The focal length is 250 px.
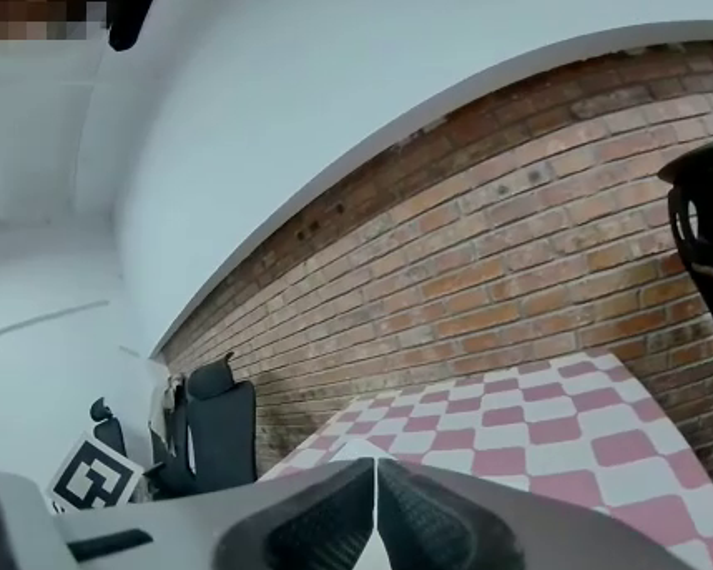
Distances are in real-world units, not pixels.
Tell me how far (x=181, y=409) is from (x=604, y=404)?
186.0 cm

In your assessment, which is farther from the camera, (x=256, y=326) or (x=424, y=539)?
(x=256, y=326)

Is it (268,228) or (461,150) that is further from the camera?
(268,228)

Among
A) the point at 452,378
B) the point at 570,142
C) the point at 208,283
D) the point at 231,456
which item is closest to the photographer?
the point at 570,142

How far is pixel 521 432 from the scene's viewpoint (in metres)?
0.32

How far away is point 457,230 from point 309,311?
1.928 ft

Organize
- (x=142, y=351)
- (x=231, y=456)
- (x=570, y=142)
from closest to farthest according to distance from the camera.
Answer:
(x=570, y=142) < (x=231, y=456) < (x=142, y=351)

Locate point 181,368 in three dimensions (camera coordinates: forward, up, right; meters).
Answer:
(1.860, -0.654, -1.517)

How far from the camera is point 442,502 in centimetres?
5.5

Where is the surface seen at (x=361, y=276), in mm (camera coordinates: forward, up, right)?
(799, 27, 15)

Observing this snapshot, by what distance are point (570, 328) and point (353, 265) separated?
25.27 inches

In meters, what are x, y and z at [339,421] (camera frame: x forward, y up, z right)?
(0.678, -0.404, -0.055)

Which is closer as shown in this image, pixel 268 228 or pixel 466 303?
pixel 466 303

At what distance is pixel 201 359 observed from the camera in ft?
5.16

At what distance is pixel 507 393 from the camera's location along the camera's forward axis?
0.47 meters

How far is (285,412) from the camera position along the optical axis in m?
1.12

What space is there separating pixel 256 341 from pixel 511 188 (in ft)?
3.82

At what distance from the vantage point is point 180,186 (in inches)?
45.41

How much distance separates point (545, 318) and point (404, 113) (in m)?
0.59

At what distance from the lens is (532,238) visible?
1.741 feet

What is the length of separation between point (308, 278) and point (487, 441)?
76.3 centimetres

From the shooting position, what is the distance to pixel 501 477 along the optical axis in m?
0.25

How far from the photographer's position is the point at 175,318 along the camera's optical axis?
1.39 metres
